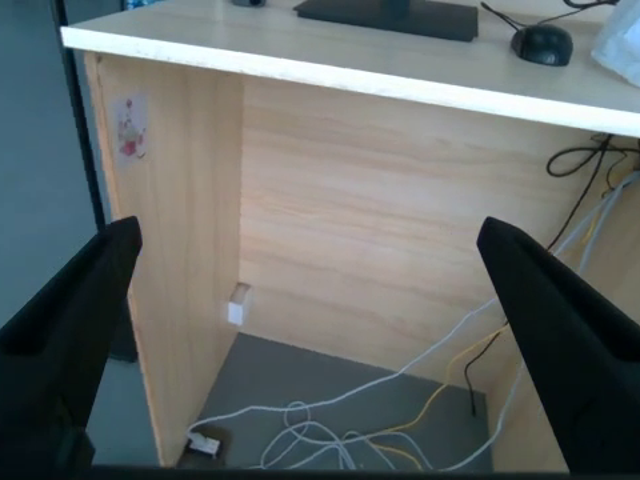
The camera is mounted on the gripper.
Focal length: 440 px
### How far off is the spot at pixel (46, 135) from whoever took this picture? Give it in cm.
Close to 203.3 centimetres.

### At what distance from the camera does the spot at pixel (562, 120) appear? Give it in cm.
Approximately 36.7 centimetres.

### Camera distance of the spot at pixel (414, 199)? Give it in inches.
The camera is 37.7 inches from the spot at pixel (414, 199).

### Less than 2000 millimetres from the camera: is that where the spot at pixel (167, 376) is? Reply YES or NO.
YES.

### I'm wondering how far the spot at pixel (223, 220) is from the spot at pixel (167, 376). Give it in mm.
About 348 millimetres, straight-line.

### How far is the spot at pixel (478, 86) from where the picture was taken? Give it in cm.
37.8 centimetres, roughly.

